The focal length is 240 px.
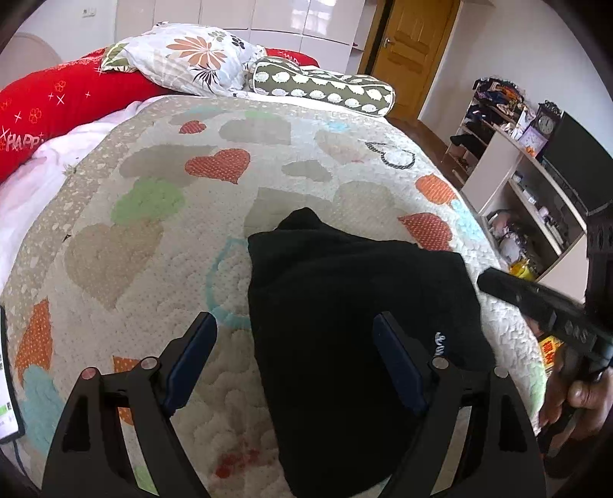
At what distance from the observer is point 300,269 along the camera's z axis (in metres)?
0.162

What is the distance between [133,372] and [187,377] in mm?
22

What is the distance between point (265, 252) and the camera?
17.6cm

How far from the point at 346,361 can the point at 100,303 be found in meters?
0.204

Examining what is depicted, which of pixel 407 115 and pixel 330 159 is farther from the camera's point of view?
pixel 407 115

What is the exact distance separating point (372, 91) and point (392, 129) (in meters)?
0.132

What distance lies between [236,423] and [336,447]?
70mm

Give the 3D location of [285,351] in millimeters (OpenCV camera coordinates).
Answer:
(-6, 60, 132)

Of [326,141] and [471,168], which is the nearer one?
[326,141]

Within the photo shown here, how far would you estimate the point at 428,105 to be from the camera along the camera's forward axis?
223.3 centimetres

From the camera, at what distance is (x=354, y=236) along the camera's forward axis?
0.801 feet

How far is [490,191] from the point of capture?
110.9cm

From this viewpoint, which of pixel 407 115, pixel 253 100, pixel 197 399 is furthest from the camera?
pixel 407 115

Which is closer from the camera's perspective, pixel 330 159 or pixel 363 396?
pixel 363 396

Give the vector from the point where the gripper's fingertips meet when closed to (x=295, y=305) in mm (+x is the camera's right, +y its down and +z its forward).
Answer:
(1, 0, 15)

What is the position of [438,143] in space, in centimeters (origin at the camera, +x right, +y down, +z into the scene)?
(162.9, -121.7, 211.2)

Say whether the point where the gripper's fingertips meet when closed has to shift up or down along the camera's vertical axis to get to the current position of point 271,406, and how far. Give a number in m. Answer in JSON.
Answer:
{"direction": "down", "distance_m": 0.057}

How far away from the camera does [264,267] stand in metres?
0.166

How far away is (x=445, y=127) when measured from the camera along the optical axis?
2.015 m

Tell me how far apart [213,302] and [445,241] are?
294mm

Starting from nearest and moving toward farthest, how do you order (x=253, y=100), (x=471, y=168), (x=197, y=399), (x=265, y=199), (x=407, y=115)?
(x=197, y=399)
(x=265, y=199)
(x=253, y=100)
(x=471, y=168)
(x=407, y=115)

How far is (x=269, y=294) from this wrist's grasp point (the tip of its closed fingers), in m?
0.028

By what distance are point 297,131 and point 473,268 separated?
366 mm

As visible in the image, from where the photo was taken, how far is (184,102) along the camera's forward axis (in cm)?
43.0

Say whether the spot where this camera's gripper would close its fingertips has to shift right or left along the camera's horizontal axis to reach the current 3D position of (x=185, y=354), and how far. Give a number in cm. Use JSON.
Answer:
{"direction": "left", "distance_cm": 4.2}

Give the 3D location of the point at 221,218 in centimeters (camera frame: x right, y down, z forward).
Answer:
(-7.5, -3.3, 23.5)

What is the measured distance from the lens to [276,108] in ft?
1.540
